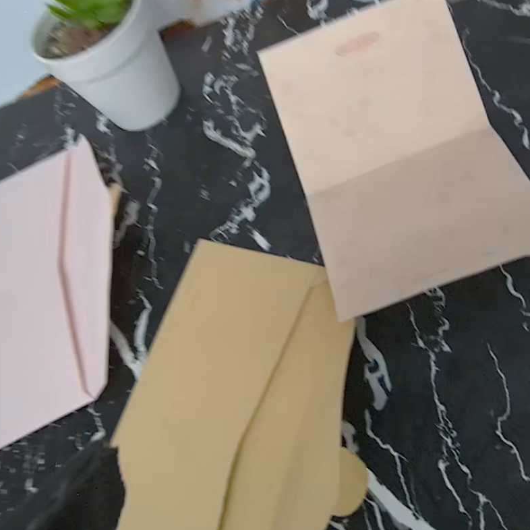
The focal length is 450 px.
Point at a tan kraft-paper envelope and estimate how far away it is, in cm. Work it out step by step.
Location: (425, 201)
Edge pixels: (354, 15), (459, 278)
Apparent size = sqrt((459 - 354)**2 + (278 - 15)**2) = 283 px
Actual size ~ 19.0 cm
Depth = focal length * actual size / apparent size = 450 * 19.0 / 283 = 30.2 cm
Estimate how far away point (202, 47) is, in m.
0.436
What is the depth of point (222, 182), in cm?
35.3
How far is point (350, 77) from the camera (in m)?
0.330
